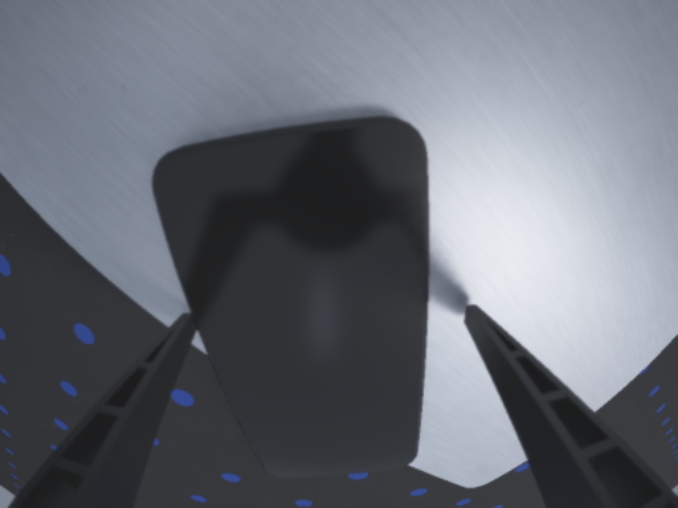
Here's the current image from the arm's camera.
Distance of the phone at pixel (309,285) from the lens?
Options: 9.8 cm | 5.1 cm | 36.4 cm | 18.9 cm
Answer:
9.8 cm
So how far is the phone at pixel (309,285) from the spot at pixel (183,331)?
Options: 2.5 cm | 4.3 cm | 7.5 cm
Answer:
4.3 cm
From the camera, how far is the spot at pixel (303,257)?
Options: 9.4 cm | 14.7 cm
Answer:
9.4 cm
Guess how far the spot at pixel (183,331) is from the lens.
Options: 9.9 cm | 18.5 cm | 34.8 cm
Answer:
9.9 cm
